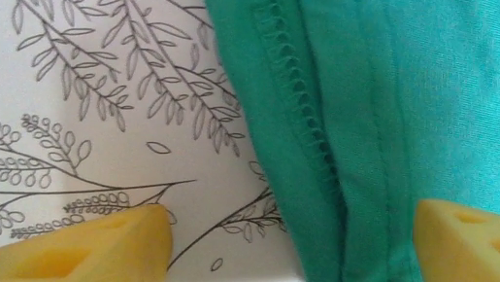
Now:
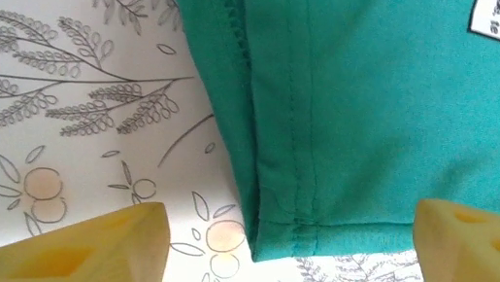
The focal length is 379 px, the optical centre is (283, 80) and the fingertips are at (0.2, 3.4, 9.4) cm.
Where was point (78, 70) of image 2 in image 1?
[49, 179]
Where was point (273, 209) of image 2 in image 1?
out of view
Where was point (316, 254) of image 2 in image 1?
out of view
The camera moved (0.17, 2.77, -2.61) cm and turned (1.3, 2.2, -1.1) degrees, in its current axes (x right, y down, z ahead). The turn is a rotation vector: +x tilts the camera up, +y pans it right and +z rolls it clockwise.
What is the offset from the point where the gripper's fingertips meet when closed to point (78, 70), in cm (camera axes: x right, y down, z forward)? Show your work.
In image 1: (49, 179)
Lens distortion: small
Corrected for the turn = (49, 179) rotated by (-1.3, -2.2, 1.1) degrees = (25, 186)
Parallax in y = 186 - 70 = 116 px
Pixels from centre = 186 - 80 = 106 px
Depth = (focal length · move down - pixels from centre · move ahead) / parallax = (379 · 2.77 - 106 · (-2.61)) / 116 = (1049.83 - (-276.66)) / 116 = 1326.49 / 116 = 11.4 cm
Right of the camera = (x - centre x) · depth / focal length = (78 - 283) · 11.4 / 379 = -6.2 cm
Down from the camera = (y - centre y) · depth / focal length = (70 - 80) · 11.4 / 379 = -0.3 cm
Offset = (right, down, depth) - fingertips = (-6.2, -0.3, 11.4) - (0.2, 3.4, 9.4) = (-6.4, -3.7, 2.0) cm
If I closed now, would that point be between the fingertips? no
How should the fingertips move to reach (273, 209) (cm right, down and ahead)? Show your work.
In image 1: out of view, so can't triangulate
Estimated depth ≈ 11.9 cm
Right of the camera = (x - centre x) · depth / focal length = (273 - 283) · 11.9 / 379 = -0.3 cm
Down from the camera = (y - centre y) · depth / focal length = (209 - 80) · 11.9 / 379 = 4.1 cm
Offset = (right, down, depth) - fingertips = (-0.3, 4.1, 11.9) - (0.2, 3.4, 9.4) = (-0.5, 0.7, 2.5) cm
If I closed now, would that point be between the fingertips? no
